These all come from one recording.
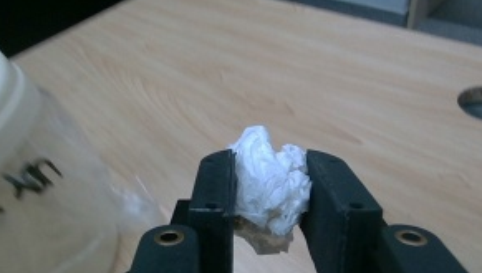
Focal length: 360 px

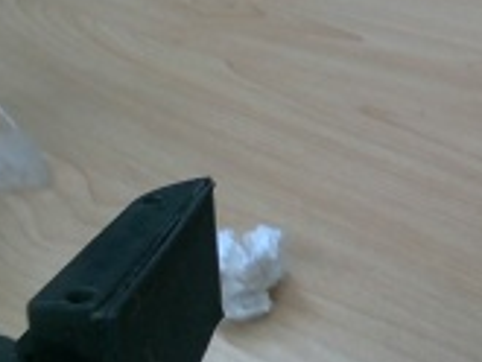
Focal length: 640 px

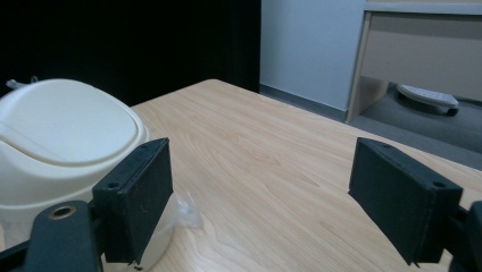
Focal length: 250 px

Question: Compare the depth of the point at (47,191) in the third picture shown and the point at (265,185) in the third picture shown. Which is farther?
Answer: That's the point at (265,185) in the third picture shown.

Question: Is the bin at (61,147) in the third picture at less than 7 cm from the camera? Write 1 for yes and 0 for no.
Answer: 0

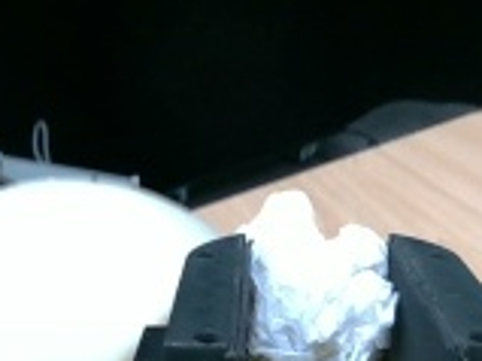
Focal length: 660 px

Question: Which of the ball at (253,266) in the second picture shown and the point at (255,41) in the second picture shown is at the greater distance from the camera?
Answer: It would be the point at (255,41) in the second picture shown.

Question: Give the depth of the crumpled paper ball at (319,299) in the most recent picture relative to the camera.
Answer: It's 9.0 cm away.

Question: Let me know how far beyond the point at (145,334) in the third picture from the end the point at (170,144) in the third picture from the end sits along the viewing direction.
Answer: I'd say 24.3 cm.

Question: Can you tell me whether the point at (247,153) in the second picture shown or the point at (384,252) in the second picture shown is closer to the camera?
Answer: It looks like the point at (384,252) in the second picture shown is nearer.

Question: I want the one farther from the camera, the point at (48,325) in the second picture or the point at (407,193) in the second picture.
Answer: The point at (407,193) in the second picture is further.

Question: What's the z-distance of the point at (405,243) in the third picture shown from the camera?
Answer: Approximately 7.1 cm.

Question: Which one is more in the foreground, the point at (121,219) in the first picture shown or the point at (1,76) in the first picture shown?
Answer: The point at (1,76) in the first picture shown is closer.

